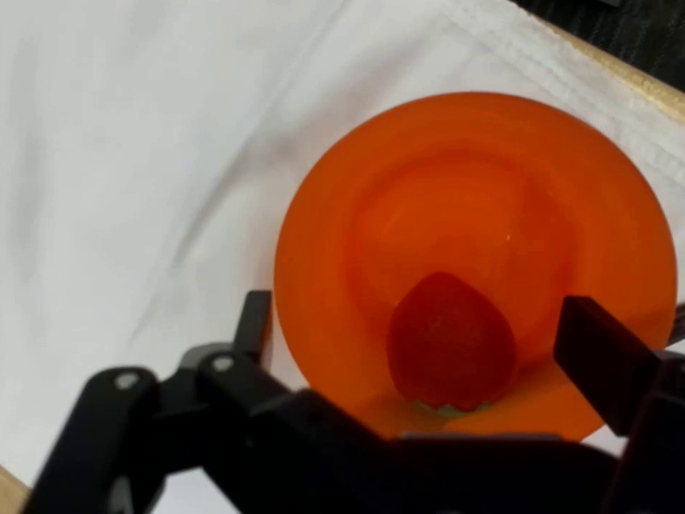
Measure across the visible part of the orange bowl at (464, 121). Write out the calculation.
Physical size ≈ 12.3 cm
Opposite edges: (275, 260), (675, 269)
Apparent size = √((675 - 275)² + (269 - 260)²) = 400 px
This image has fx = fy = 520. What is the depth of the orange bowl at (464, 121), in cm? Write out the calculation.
Depth = focal length · physical size / apparent size = 520 · 12.3 / 400 = 16.0 cm
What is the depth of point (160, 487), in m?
0.111
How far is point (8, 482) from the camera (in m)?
0.289
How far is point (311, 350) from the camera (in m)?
0.179
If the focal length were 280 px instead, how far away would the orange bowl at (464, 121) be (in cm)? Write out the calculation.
Depth = focal length · physical size / apparent size = 280 · 12.3 / 400 = 8.6 cm
